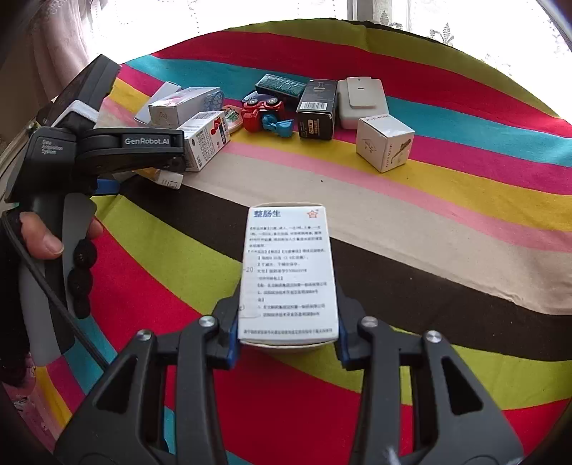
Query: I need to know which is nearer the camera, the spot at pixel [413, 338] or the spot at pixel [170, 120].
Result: The nearer one is the spot at pixel [413, 338].
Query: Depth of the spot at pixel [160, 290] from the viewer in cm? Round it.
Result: Estimated at 13 cm.
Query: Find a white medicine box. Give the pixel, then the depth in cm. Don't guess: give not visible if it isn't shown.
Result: [288, 272], 9 cm
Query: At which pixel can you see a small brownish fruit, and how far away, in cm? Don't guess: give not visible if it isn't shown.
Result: not visible
